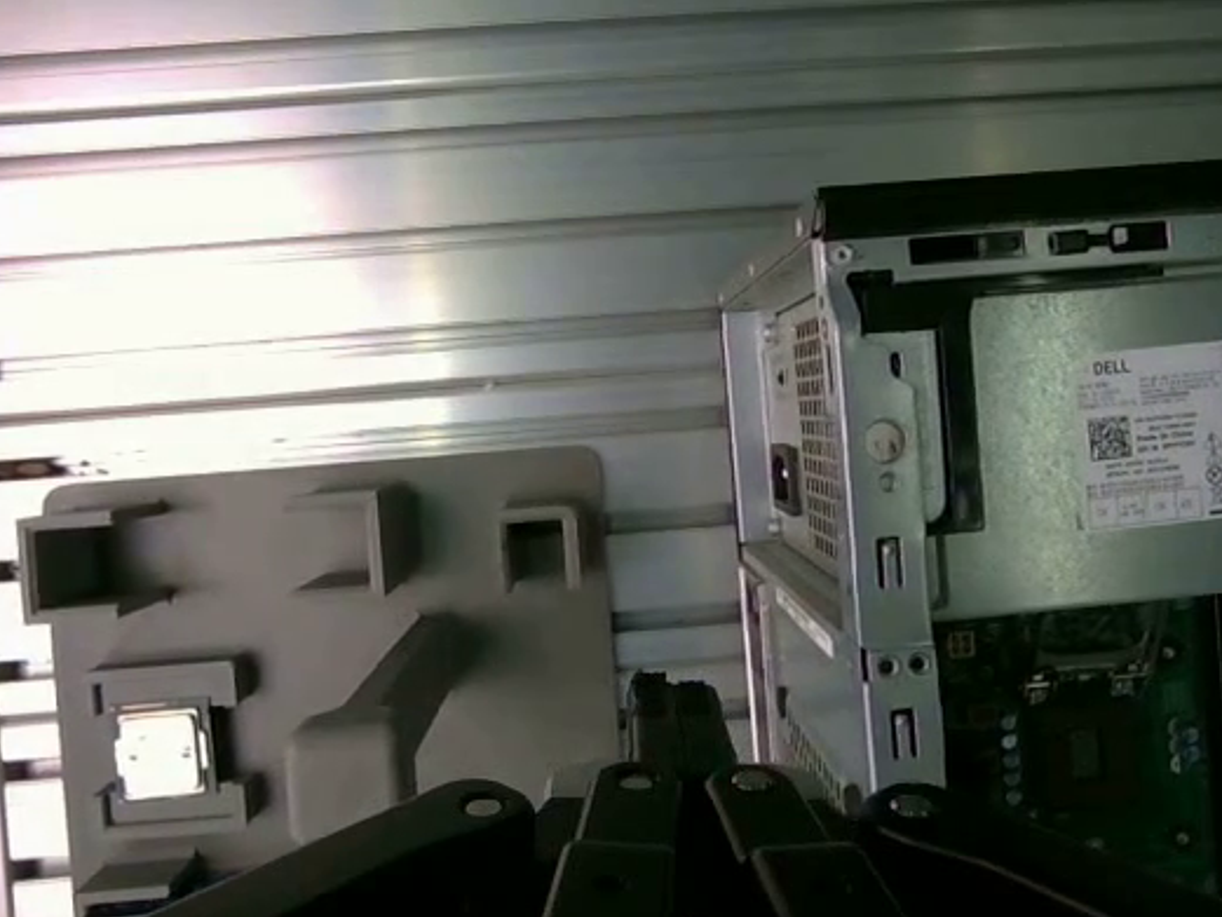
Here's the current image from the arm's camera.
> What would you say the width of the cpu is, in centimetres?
3.4 centimetres
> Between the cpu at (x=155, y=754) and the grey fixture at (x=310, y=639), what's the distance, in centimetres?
6.9 centimetres
